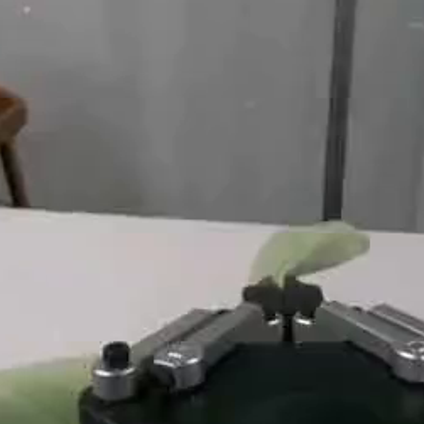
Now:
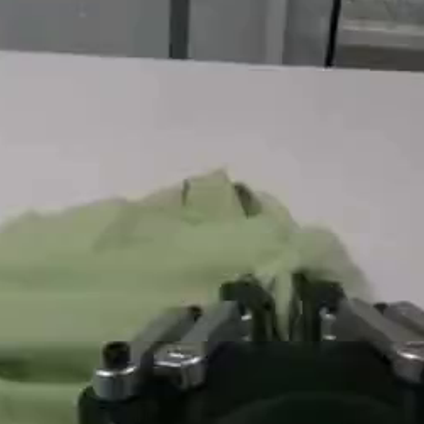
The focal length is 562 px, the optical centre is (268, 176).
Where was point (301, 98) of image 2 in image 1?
out of view
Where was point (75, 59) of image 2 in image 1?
[227, 229]
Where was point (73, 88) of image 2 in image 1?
[221, 273]
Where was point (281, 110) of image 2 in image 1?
out of view
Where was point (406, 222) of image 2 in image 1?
out of view
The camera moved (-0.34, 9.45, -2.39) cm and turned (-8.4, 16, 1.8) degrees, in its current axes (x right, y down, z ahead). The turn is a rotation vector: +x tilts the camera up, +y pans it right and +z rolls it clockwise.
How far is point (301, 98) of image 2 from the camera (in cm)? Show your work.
In image 1: out of view, so can't triangulate
Estimated depth ≈ 53.6 cm
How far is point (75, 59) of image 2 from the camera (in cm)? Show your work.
In image 1: (227, 229)
Lens distortion: small
With the camera's turn undone = (227, 229) rotated by (8.4, -16, -1.8) degrees = (62, 151)
Parallax in y = 151 - 59 = 92 px
Pixels from centre = 151 - 176 = -25 px
Depth = (focal length * move down - pixels from centre * move ahead) / parallax = (562 * 9.45 - (-25) * (-2.39)) / 92 = (5310.9 - 59.75) / 92 = 5251.15 / 92 = 57.1 cm
